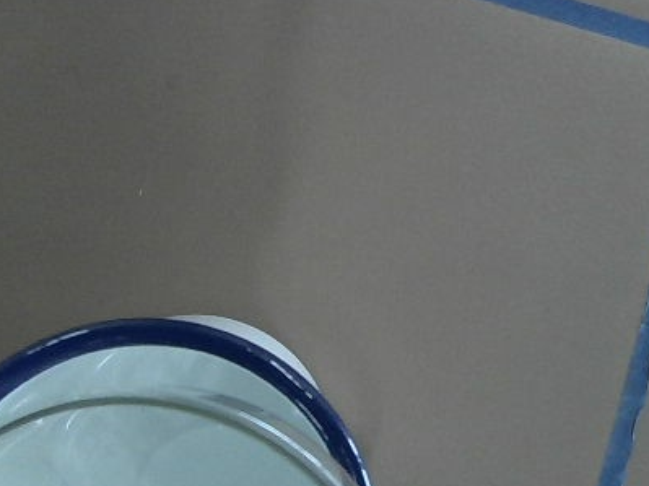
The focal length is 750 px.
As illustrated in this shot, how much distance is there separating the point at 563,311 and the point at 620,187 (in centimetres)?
5.2

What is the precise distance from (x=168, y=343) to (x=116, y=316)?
0.099 m

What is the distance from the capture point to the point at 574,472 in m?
0.284

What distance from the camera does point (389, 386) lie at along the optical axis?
28.1cm

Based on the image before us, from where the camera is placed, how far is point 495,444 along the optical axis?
0.283m

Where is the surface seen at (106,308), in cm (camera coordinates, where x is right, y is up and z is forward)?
(-7.9, -2.4, 27.7)

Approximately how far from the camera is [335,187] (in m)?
0.281

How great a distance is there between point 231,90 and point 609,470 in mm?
203

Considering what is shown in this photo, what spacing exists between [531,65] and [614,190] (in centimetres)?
5.7

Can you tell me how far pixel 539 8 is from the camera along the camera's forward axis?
0.284 meters

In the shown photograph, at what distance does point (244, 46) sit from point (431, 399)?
0.149 meters

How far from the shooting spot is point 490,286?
283 mm

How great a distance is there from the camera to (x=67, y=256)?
0.277 m

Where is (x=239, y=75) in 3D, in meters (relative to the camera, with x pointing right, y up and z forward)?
(-0.031, 0.062, 0.280)

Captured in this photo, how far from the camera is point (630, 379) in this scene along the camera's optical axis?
285 mm

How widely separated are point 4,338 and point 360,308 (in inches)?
5.08

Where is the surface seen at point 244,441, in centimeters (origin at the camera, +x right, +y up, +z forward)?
(-2.0, -4.9, 18.7)

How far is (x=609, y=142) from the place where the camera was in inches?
11.23
